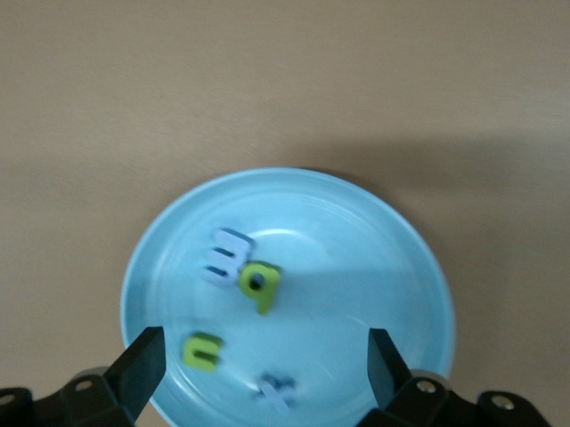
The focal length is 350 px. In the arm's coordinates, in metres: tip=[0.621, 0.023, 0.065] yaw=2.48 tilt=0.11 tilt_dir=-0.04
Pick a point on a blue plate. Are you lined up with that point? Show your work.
Blue plate: pixel (356, 240)
Spot straight below the gripper: (280, 297)
Error right in the picture ≈ 0.048 m
Error up in the picture ≈ 0.039 m
Picture right, in the arm's axes = (cos(yaw), sin(yaw)) = (cos(2.48), sin(2.48)) = (-0.789, 0.614)
Picture up, in the arm's axes = (-sin(yaw), cos(yaw)) = (-0.614, -0.789)
Move = error right × picture right + error up × picture up = 0.048 × (-0.789, 0.614) + 0.039 × (-0.614, -0.789) = (-0.062, -0.001) m
New position = tip + move = (0.621, 0.023) + (-0.062, -0.001) = (0.559, 0.022) m
Distance to move = √((-0.062)² + (-0.001)²) = 0.062 m
Lined up (within 0.02 m)? 0.062 ≥ 0.02, so no
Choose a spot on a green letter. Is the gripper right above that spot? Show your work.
Green letter: pixel (261, 287)
Spot straight below the gripper: (280, 297)
Error right in the picture ≈ -0.012 m
Error up in the picture ≈ 0.009 m
Picture right, in the arm's axes = (cos(yaw), sin(yaw)) = (cos(2.48), sin(2.48)) = (-0.789, 0.614)
Picture up, in the arm's axes = (-sin(yaw), cos(yaw)) = (-0.614, -0.789)
Move = error right × picture right + error up × picture up = -0.012 × (-0.789, 0.614) + 0.009 × (-0.614, -0.789) = (0.004, -0.014) m
New position = tip + move = (0.621, 0.023) + (0.004, -0.014) = (0.625, 0.009) m
Distance to move = √(0.004² + (-0.014)²) = 0.015 m
Lined up (within 0.02 m)? 0.015 < 0.02, so yes
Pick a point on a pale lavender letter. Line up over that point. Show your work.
Pale lavender letter: pixel (226, 258)
Spot straight below the gripper: (280, 297)
Error right in the picture ≈ -0.033 m
Error up in the picture ≈ 0.028 m
Picture right, in the arm's axes = (cos(yaw), sin(yaw)) = (cos(2.48), sin(2.48)) = (-0.789, 0.614)
Picture up, in the arm's axes = (-sin(yaw), cos(yaw)) = (-0.614, -0.789)
Move = error right × picture right + error up × picture up = -0.033 × (-0.789, 0.614) + 0.028 × (-0.614, -0.789) = (0.009, -0.042) m
New position = tip + move = (0.621, 0.023) + (0.009, -0.042) = (0.630, -0.019) m
Distance to move = √(0.009² + (-0.042)²) = 0.043 m
Lined up to begin with (within 0.02 m)? 0.043 ≥ 0.02, so no
